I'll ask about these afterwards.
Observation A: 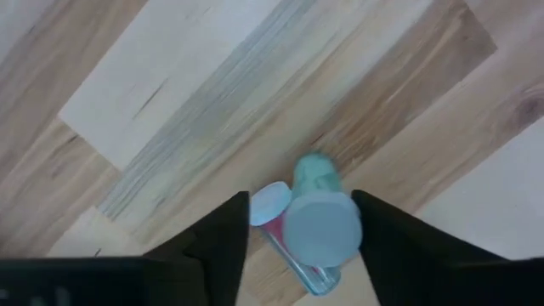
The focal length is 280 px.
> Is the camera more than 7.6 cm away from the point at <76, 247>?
yes
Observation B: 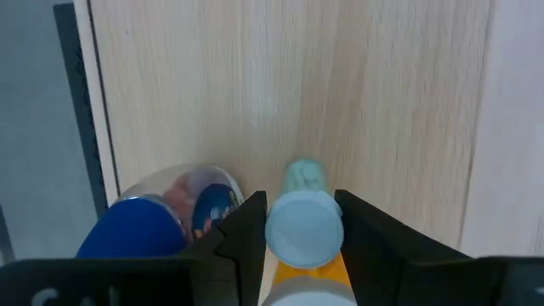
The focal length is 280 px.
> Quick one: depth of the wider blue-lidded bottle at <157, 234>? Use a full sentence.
The estimated depth of the wider blue-lidded bottle at <157, 234> from the camera is 8 cm.
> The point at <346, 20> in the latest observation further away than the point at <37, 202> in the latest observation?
no
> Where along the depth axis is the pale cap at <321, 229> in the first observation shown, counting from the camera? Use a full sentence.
Measured from the camera, the pale cap at <321, 229> in the first observation shown is 9 cm away.
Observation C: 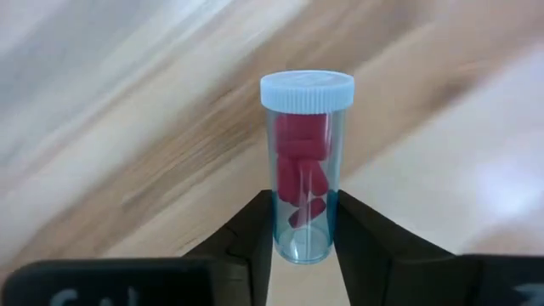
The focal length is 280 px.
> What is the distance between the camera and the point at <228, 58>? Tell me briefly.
The point at <228, 58> is at a depth of 12 cm.
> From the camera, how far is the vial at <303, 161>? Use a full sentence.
Relative to the camera, the vial at <303, 161> sits at a depth of 8 cm.
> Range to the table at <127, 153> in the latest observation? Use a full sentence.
The table at <127, 153> in the latest observation appears at a camera distance of 13 cm.
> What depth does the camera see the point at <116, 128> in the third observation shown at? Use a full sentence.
The camera depth at the point at <116, 128> in the third observation shown is 12 cm.
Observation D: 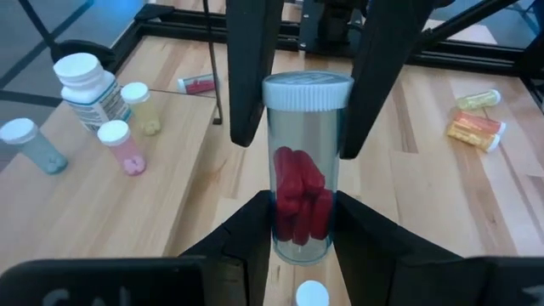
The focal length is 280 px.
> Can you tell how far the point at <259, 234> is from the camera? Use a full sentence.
The distance from the camera to the point at <259, 234> is 7 cm.
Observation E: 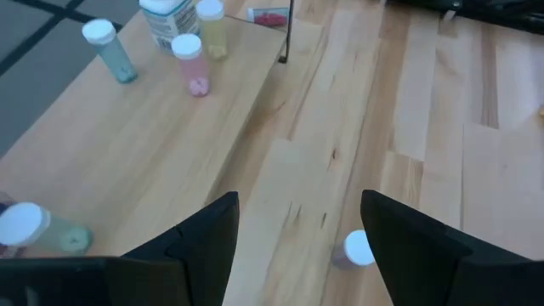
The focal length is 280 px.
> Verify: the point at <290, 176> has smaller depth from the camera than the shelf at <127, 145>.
no
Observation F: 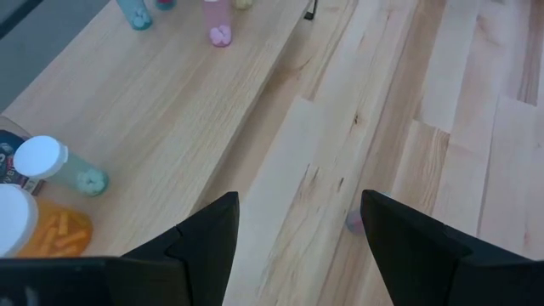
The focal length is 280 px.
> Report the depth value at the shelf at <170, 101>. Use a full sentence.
The estimated depth of the shelf at <170, 101> from the camera is 25 cm.
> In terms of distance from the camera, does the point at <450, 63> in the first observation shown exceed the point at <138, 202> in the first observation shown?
no
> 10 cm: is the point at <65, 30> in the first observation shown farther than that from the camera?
yes
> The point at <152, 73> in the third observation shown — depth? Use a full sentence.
Looking through the camera, the point at <152, 73> in the third observation shown is about 12 cm away.
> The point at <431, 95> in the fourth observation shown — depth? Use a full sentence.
Measured from the camera, the point at <431, 95> in the fourth observation shown is 47 cm away.
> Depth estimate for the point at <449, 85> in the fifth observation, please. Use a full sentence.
Relative to the camera, the point at <449, 85> in the fifth observation sits at a depth of 38 cm.
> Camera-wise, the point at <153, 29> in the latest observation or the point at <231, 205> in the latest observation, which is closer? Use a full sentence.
For the point at <153, 29> in the latest observation versus the point at <231, 205> in the latest observation, closer to the camera is the point at <231, 205> in the latest observation.
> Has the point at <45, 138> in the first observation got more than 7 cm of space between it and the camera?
yes
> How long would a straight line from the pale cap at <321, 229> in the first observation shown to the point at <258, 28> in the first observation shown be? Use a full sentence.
The distance separating the pale cap at <321, 229> in the first observation shown and the point at <258, 28> in the first observation shown is roughly 10 cm.
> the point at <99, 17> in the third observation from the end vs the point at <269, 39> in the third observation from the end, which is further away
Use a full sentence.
Seen from the camera, of the point at <99, 17> in the third observation from the end and the point at <269, 39> in the third observation from the end the further one is the point at <99, 17> in the third observation from the end.
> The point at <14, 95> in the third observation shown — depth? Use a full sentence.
The point at <14, 95> in the third observation shown lies at roughly 11 cm from the camera.
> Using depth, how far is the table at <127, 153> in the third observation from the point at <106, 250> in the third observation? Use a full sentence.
The Euclidean distance from the table at <127, 153> in the third observation to the point at <106, 250> in the third observation measures 6 cm.
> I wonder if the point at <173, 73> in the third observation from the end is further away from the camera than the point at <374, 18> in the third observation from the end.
yes
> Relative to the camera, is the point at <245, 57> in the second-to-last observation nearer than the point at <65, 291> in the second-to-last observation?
no
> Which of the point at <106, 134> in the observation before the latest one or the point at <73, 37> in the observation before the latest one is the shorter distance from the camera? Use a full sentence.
Comparing the point at <106, 134> in the observation before the latest one with the point at <73, 37> in the observation before the latest one, the nearer to the camera is the point at <106, 134> in the observation before the latest one.
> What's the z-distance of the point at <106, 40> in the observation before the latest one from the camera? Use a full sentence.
The point at <106, 40> in the observation before the latest one has a depth from the camera of 25 cm.
